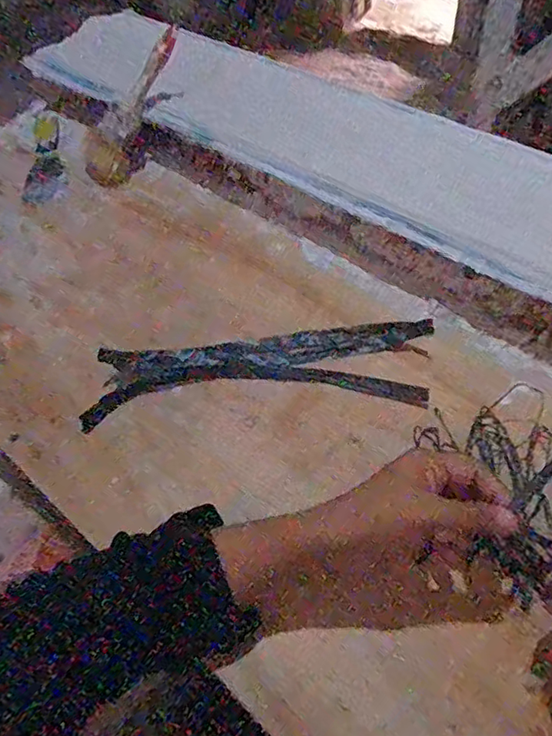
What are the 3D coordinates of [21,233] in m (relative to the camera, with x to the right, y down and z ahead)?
(-0.286, -0.151, 0.624)

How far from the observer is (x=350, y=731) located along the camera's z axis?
0.353 metres

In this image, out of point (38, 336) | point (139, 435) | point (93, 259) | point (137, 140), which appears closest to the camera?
point (139, 435)

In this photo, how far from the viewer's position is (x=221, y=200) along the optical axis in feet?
2.080

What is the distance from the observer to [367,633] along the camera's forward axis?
0.375 meters

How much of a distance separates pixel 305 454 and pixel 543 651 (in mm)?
212

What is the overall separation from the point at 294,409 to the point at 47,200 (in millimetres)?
403

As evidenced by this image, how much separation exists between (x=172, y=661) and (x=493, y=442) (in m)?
0.290

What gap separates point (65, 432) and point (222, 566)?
192 mm

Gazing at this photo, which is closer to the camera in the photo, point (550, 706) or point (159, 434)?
point (550, 706)

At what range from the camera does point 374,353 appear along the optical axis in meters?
0.510

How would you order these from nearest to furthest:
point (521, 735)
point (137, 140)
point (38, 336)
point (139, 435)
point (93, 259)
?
point (521, 735), point (139, 435), point (38, 336), point (93, 259), point (137, 140)

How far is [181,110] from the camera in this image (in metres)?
0.672

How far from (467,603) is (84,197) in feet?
1.967

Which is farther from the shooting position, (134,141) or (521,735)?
(134,141)

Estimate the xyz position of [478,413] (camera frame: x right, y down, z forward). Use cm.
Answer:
(17.0, 3.8, 46.5)

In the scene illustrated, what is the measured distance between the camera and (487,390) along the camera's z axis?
481 millimetres

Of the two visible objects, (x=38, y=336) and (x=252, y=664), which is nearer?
(x=252, y=664)

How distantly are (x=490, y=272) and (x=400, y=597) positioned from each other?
286 mm

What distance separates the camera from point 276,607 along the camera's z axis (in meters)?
0.380

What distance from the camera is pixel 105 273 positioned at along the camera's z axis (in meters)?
0.584

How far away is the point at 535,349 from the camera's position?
492 millimetres

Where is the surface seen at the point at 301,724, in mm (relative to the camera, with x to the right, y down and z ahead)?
(16, 228, 355)
